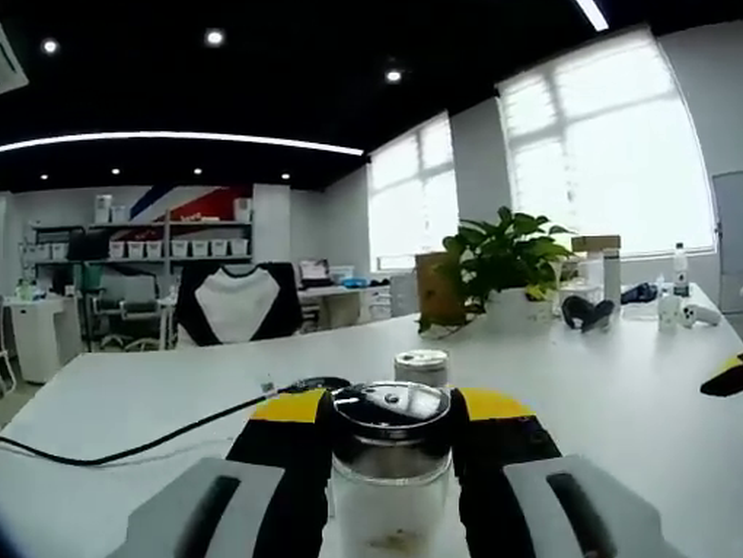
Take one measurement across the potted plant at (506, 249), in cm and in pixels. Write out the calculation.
Actual size ≈ 30.6 cm
Endpoints: (485, 312), (519, 212)
Size in pixels = √((519 − 485)² + (312 − 212)²) = 106 px
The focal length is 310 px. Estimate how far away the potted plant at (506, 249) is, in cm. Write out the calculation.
Depth = focal length × actual size / size in pixels = 310 × 30.6 / 106 = 89.5 cm
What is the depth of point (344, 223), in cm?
489.6
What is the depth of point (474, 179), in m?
2.84
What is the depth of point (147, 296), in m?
3.10
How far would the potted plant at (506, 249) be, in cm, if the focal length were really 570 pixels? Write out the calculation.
Depth = focal length × actual size / size in pixels = 570 × 30.6 / 106 = 164.5 cm
